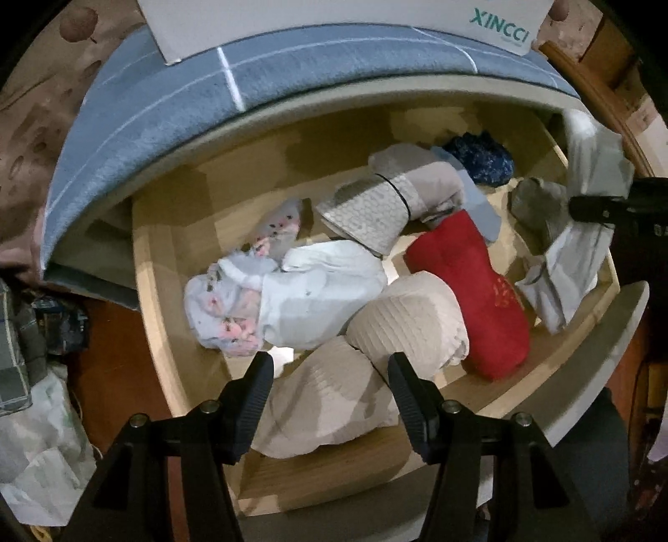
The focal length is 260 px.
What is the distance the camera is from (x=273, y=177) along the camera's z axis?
21.2 cm

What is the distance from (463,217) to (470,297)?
56 millimetres

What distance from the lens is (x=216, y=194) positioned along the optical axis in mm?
207

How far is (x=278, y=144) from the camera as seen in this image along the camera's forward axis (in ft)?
0.711

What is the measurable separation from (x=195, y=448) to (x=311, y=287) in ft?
0.380

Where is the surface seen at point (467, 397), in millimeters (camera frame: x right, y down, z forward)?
(95, 77, 148)

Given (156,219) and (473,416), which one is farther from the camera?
(156,219)

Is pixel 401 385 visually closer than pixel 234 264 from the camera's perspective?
Yes

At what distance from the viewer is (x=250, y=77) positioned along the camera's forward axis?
0.213 ft

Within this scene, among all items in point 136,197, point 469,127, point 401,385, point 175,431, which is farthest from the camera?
point 469,127

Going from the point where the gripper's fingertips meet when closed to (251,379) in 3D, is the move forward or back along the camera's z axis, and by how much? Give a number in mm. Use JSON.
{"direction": "back", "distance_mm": 40}

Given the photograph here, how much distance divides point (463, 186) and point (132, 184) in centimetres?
19.3

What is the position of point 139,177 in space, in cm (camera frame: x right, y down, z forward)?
(-7.1, -4.1, 7.0)

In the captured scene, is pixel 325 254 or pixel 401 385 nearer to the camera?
pixel 401 385

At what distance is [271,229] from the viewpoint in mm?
182

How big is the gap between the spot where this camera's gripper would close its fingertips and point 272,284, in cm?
6.0

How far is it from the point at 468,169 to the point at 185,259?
24.9 cm

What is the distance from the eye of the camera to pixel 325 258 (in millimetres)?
168

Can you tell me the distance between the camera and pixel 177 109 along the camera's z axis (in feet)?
0.208

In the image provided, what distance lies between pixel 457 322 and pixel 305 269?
0.329 ft

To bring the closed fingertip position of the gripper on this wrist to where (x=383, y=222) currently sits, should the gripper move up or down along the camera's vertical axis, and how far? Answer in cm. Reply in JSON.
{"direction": "up", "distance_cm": 7.6}

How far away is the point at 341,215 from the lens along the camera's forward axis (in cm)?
16.3

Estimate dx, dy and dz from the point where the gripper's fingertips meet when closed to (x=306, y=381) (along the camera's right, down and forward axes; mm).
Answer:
(-13, 17, 3)

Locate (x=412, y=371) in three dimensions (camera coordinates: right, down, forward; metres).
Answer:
(0.033, 0.034, 0.096)

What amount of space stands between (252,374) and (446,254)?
144mm

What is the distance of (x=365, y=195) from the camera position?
0.533ft

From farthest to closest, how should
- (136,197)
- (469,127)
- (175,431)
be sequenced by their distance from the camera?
(469,127), (136,197), (175,431)
